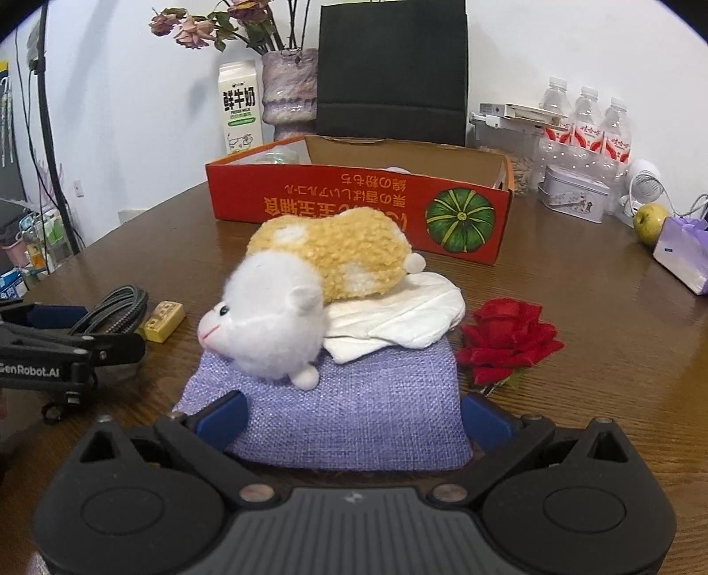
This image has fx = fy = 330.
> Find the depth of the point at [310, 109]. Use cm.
49.5 cm.
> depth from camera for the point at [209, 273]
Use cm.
26.6 cm.
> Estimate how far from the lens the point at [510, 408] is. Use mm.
154 mm.
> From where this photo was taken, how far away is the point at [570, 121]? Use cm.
39.6 cm.
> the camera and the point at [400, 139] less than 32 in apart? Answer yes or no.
Yes.
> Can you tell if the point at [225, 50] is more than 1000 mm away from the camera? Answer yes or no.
No.
